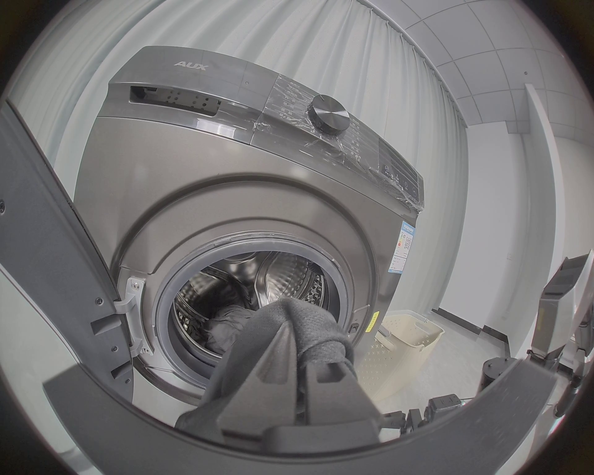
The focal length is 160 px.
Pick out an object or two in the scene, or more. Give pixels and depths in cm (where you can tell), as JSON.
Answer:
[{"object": "drum", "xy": [248, 291], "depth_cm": 50.5}, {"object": "cloth", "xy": [303, 322]}]

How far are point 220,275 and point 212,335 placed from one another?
0.591ft

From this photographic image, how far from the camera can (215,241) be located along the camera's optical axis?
0.18 meters

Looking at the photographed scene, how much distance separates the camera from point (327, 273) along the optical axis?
0.25 m

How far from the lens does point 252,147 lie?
0.16m

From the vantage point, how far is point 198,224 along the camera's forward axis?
168 mm

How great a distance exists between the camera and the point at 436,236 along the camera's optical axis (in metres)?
1.23

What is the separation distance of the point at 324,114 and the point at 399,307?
1.51 m

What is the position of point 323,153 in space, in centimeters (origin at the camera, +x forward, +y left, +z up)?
(19.6, -3.4, 11.0)

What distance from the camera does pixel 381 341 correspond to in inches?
21.23

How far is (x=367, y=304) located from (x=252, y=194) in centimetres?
30.8

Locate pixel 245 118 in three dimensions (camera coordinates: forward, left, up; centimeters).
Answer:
(15.1, 5.8, 13.3)

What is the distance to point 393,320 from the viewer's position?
74.0 centimetres

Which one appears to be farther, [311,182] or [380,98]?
[380,98]

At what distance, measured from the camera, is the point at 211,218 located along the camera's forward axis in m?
0.17

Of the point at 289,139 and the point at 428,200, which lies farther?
the point at 428,200

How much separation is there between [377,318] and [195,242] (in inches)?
15.67

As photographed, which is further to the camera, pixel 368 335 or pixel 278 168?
pixel 368 335
